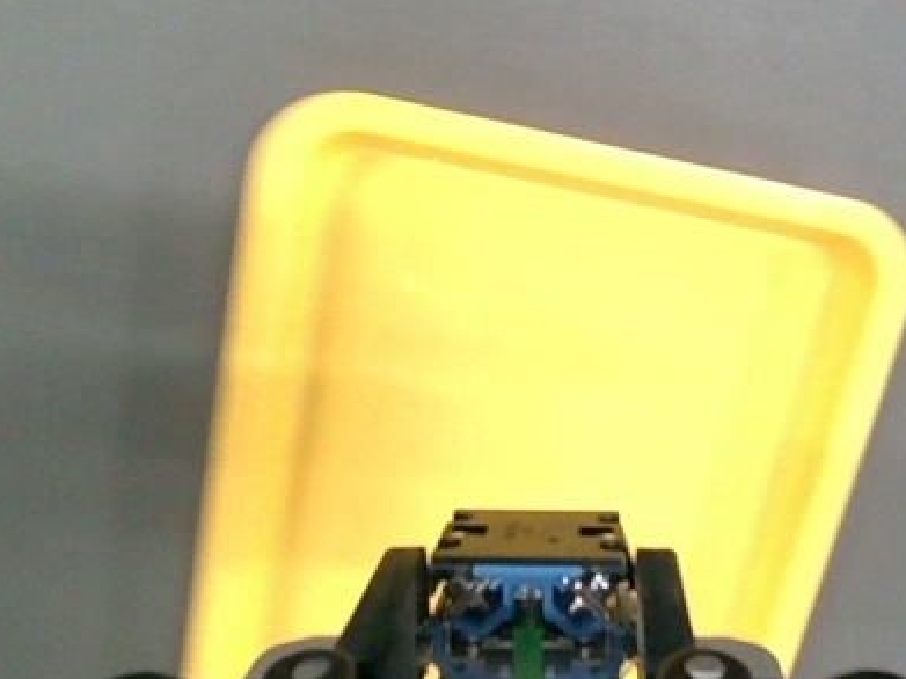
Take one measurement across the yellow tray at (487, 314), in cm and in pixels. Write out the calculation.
Physical span ≈ 26.7 cm
Edge pixels: (218, 388), (854, 479)
Span in pixels = √((854 − 218)² + (479 − 388)²) = 642 px
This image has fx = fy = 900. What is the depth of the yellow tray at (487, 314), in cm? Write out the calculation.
Depth = focal length × physical span ÷ span in pixels = 900 × 26.7 ÷ 642 = 37.4 cm
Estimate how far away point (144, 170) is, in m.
0.36
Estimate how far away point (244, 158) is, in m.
0.36
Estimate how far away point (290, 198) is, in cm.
33.8
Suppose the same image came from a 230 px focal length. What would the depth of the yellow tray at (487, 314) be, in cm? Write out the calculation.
Depth = focal length × physical span ÷ span in pixels = 230 × 26.7 ÷ 642 = 9.6 cm
